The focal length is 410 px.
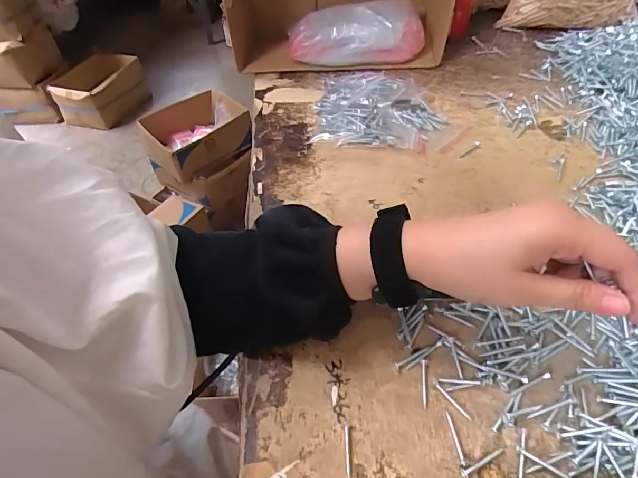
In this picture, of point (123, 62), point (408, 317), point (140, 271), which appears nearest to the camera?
point (140, 271)

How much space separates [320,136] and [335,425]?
33.5cm

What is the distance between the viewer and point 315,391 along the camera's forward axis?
30.3 cm

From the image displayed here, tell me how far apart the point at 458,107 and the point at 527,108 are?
83 millimetres

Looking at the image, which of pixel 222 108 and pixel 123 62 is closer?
pixel 222 108

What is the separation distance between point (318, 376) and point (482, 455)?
11.8 centimetres

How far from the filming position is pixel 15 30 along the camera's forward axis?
6.097ft

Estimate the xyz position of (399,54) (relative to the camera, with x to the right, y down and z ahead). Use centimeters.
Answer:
(12.1, -27.9, 62.4)

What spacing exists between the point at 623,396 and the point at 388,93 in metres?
0.415

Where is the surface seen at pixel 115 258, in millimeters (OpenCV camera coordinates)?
(-133, 13, 268)

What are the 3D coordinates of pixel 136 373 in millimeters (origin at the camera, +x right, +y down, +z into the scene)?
(-118, 87, 266)

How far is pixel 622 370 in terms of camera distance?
295 mm

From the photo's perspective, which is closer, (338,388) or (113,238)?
(113,238)

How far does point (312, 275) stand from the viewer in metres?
0.278

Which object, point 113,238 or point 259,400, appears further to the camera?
point 259,400

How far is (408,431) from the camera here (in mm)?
282

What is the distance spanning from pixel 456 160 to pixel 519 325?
22.0cm

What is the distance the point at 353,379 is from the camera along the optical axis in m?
0.308

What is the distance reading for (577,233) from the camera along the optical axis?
8.84 inches

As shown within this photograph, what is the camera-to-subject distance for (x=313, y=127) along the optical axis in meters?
0.539

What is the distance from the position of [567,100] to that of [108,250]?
0.581 metres

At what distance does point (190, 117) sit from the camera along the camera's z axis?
1495 mm

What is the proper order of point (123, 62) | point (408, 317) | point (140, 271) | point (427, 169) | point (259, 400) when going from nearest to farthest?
point (140, 271)
point (259, 400)
point (408, 317)
point (427, 169)
point (123, 62)
